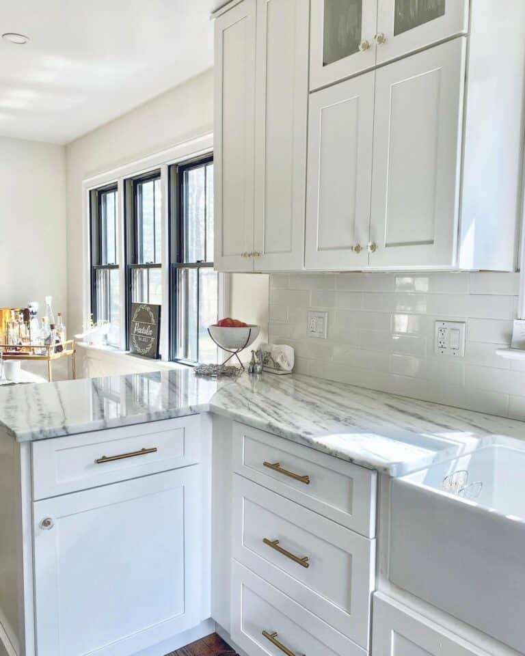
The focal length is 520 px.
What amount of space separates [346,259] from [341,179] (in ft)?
0.86

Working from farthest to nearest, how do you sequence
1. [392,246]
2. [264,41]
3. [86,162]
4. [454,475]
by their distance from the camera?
[86,162]
[264,41]
[392,246]
[454,475]

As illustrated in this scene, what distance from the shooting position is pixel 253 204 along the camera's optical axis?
6.73ft

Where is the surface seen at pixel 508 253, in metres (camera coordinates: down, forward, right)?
(-0.22, 1.51, 0.72)

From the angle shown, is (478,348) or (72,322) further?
(72,322)

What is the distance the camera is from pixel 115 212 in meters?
4.42

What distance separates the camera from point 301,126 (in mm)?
1825

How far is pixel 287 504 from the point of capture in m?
1.49

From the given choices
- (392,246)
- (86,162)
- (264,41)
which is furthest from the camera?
(86,162)

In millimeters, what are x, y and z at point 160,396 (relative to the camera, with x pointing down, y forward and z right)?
(246, 1859, -365)

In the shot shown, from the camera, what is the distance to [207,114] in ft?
9.79

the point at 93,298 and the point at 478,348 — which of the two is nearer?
the point at 478,348

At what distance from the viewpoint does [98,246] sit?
15.0 ft

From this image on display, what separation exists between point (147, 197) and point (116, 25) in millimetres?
1510

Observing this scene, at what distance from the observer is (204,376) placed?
224 cm

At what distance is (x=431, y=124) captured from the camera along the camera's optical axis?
141cm

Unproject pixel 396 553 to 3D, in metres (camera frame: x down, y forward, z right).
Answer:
(0.51, 1.17, 0.30)

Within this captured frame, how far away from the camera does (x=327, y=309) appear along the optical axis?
7.20ft

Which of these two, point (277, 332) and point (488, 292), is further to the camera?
point (277, 332)

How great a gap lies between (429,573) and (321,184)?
1.21 meters

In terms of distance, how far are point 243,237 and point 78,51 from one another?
156cm

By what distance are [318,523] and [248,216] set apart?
122cm

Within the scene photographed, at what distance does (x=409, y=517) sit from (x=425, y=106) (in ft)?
3.50
